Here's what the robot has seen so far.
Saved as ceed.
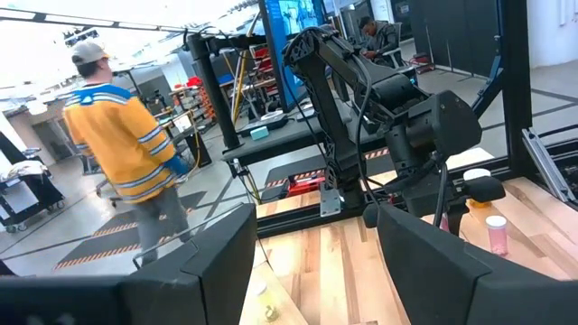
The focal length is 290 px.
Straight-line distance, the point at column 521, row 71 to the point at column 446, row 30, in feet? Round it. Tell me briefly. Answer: Around 14 feet.
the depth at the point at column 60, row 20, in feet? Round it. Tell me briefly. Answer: 11 feet or so.
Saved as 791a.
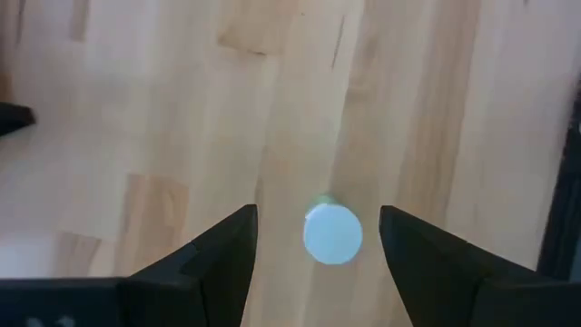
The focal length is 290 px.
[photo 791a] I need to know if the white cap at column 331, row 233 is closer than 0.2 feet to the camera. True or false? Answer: false
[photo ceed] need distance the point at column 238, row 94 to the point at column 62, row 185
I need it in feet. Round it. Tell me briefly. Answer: About 17 feet apart.
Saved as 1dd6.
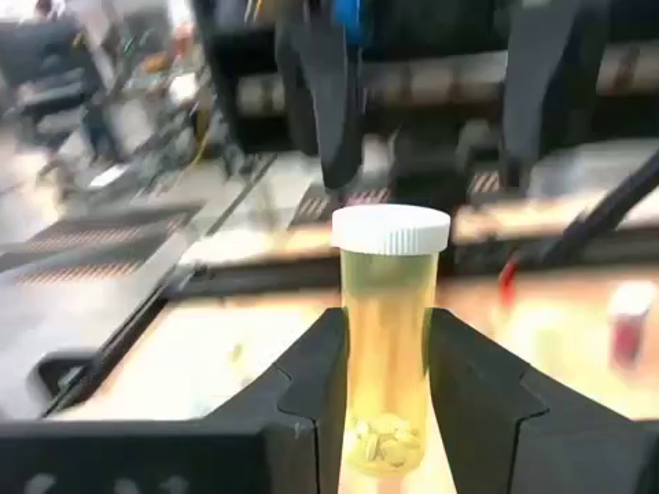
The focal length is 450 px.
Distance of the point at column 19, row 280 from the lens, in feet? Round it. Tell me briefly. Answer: Roughly 10 feet.
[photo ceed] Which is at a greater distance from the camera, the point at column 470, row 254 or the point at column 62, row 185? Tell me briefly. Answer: My answer is the point at column 62, row 185.
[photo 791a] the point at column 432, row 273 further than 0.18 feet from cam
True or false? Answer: true
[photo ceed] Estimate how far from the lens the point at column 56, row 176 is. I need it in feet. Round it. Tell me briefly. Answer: Roughly 16 feet from the viewpoint.
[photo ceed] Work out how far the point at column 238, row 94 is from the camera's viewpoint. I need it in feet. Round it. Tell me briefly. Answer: I'd estimate 4 feet.
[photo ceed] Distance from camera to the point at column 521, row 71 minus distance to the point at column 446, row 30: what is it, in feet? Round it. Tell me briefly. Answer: Estimated -12 feet.
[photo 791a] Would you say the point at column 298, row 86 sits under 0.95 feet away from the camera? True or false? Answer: true
